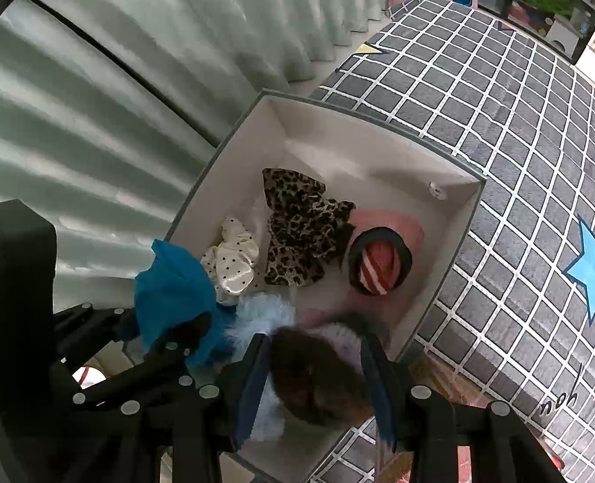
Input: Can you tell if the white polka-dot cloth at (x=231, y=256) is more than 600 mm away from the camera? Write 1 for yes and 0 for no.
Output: 0
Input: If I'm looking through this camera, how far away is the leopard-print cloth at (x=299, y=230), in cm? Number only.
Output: 24.4
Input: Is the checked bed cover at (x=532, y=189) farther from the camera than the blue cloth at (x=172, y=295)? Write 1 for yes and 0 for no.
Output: 1
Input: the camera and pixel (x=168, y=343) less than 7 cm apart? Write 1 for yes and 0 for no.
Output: 0
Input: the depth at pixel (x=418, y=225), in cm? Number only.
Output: 22.5
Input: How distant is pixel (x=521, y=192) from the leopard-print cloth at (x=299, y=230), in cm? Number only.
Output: 25.3
